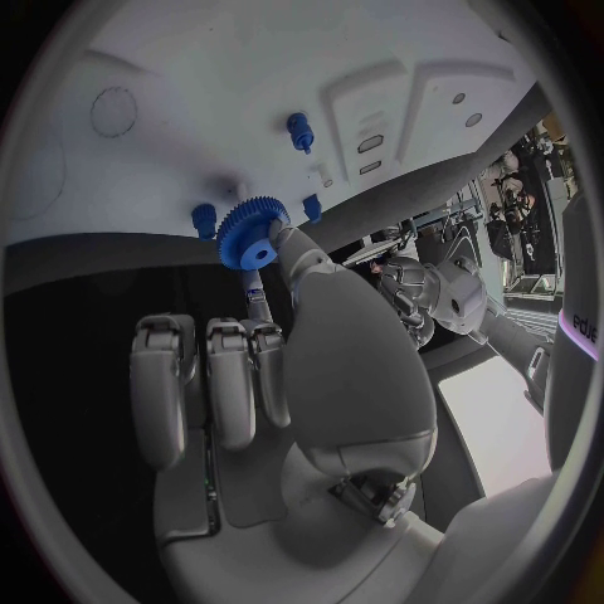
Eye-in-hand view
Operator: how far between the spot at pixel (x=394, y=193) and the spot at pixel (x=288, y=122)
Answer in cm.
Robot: 26.7 cm.
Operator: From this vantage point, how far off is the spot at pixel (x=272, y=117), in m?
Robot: 0.076 m.
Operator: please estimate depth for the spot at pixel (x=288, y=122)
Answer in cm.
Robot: 8.3 cm.
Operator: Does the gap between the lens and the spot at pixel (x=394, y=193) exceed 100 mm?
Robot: Yes.
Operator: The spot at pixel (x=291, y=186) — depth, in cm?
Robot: 15.5 cm.
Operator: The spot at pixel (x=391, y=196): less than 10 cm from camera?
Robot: No.
